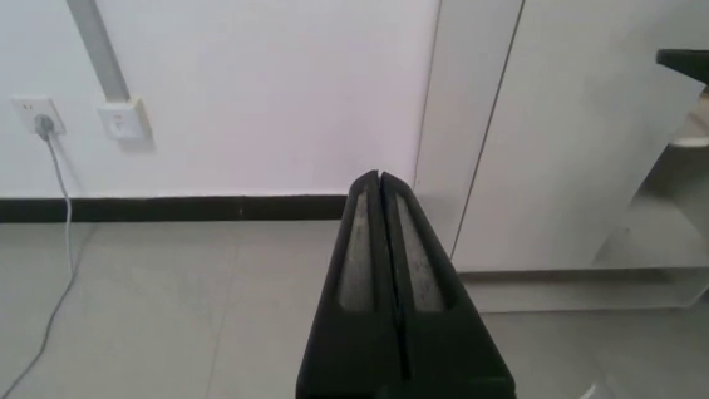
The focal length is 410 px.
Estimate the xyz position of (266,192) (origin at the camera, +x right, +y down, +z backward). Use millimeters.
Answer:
(-180, -14, -824)

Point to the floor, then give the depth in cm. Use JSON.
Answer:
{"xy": [198, 311], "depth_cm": 70.3}

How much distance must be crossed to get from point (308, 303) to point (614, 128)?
0.531m

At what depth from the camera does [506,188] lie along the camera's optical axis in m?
0.541

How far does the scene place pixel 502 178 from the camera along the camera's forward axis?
529 millimetres

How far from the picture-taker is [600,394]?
2.101 feet

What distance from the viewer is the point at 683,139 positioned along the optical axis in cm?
50.9

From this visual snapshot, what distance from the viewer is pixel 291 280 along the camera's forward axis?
2.498 ft

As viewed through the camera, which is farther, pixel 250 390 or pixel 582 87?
pixel 250 390

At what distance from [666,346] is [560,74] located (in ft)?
1.869

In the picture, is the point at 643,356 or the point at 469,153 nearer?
the point at 469,153

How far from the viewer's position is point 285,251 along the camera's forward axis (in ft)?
2.652

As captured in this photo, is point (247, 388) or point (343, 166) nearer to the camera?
point (247, 388)

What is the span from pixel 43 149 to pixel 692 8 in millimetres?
961

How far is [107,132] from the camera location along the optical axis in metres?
0.690

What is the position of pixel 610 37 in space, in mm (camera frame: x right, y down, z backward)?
(259, -165, -420)

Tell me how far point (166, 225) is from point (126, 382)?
323mm

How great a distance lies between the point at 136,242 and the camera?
80.2cm
